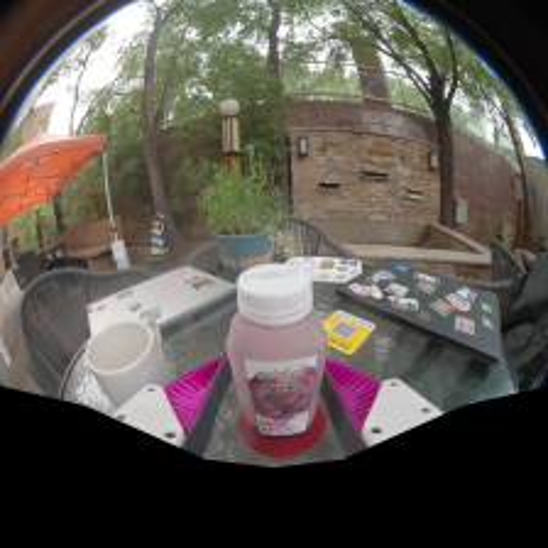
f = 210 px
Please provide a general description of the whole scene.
The photo shows an outdoor patio with a glass table holding a bottle, a mug, sticker-covered laptops, and a yellow card. Woven chairs surround the table, and a potted plant stands behind it. Trees and a wall with a stone-faced section fill the background.

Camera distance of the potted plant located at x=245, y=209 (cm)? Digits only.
45.0

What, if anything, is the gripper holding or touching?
Possibly a white-capped bottle; contact is unclear.

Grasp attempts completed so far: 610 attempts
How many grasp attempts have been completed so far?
610 attempts

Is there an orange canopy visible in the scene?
Yes, an orange canopy is visible on the left side.

